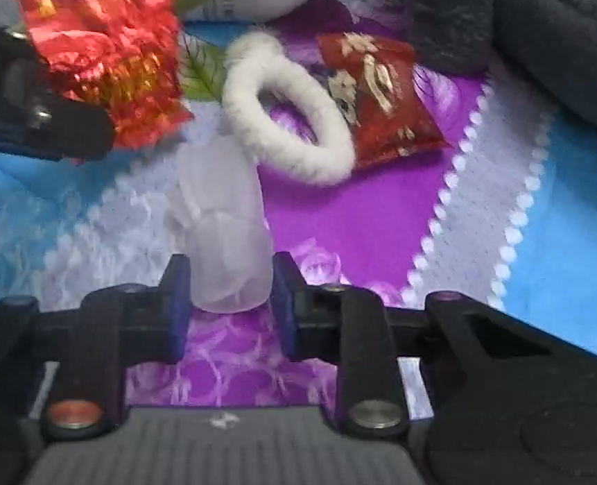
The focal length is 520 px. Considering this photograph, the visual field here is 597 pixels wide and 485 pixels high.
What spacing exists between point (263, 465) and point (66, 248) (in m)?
0.15

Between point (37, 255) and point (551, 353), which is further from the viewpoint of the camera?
point (37, 255)

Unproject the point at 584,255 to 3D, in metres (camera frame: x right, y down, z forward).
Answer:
(0.130, 0.012, 0.209)

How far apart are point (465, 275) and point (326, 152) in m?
0.07

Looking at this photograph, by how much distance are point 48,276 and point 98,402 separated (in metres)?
0.13

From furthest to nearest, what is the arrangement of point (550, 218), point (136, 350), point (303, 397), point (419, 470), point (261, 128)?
point (550, 218) > point (261, 128) > point (303, 397) > point (136, 350) > point (419, 470)

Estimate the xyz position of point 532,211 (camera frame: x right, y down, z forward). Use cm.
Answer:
(10.7, -1.0, 21.7)

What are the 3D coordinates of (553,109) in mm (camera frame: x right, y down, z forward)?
(136, -63, 242)

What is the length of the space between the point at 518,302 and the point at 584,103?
0.311ft

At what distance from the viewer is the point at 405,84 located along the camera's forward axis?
205 millimetres

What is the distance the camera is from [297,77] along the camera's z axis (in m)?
0.21

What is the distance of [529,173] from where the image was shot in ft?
0.74

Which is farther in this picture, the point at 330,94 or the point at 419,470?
the point at 330,94

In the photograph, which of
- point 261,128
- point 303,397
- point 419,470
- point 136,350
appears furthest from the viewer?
point 261,128

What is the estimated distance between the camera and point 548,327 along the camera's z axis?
0.19 meters

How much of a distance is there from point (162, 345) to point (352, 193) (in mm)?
133

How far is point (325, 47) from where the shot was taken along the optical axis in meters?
0.22

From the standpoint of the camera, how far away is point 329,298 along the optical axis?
0.342 feet

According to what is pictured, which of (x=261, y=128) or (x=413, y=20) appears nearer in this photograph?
(x=261, y=128)

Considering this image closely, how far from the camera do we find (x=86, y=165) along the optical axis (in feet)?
0.65

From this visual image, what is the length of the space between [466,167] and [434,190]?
22mm

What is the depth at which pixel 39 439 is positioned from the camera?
55 millimetres

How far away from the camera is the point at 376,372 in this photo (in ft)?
0.24
